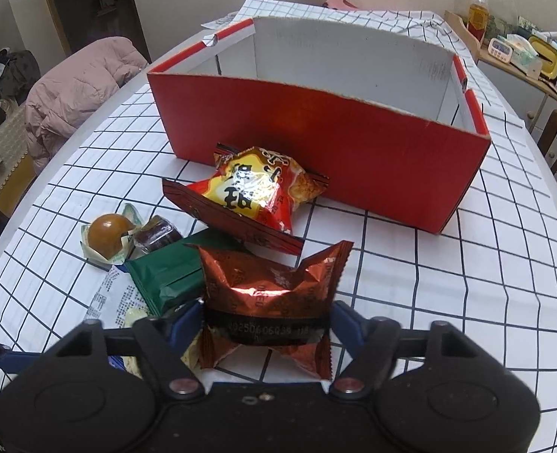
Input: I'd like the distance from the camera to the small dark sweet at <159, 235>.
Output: 8.0 inches
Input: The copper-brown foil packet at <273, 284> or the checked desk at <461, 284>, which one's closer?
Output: the copper-brown foil packet
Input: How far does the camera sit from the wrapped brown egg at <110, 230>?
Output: 8.2 inches
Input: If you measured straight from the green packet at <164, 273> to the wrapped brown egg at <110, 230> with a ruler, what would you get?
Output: 3.0 inches
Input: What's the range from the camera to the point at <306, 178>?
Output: 8.6 inches
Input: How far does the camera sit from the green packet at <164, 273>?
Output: 7.1 inches
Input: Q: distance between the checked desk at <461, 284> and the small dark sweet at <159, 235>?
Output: 9.8 inches
